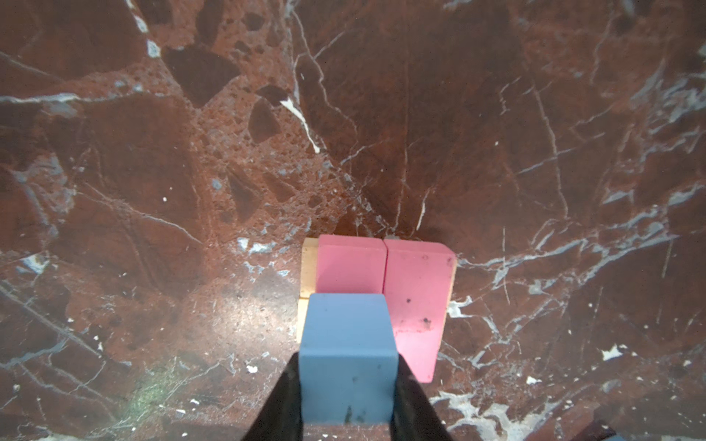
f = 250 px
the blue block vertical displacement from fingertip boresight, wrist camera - up: 0.02 meters
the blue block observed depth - 0.07 meters
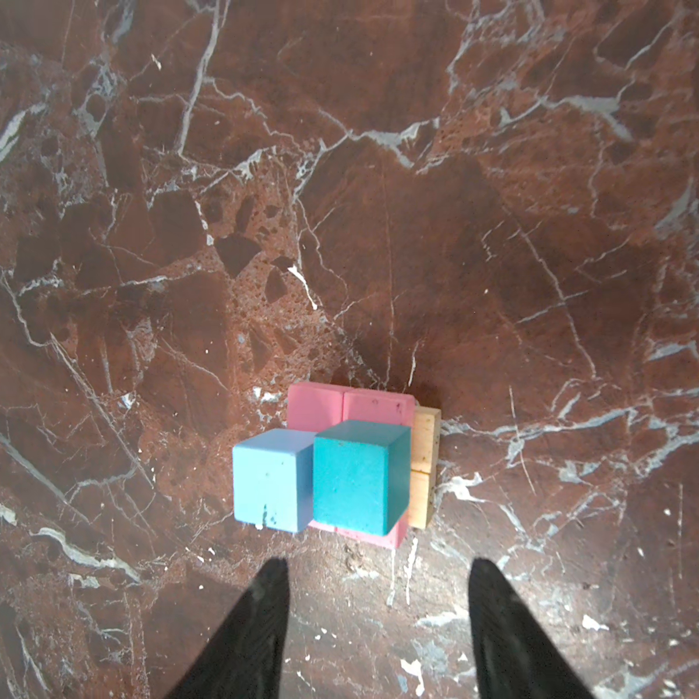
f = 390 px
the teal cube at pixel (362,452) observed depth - 0.13 meters
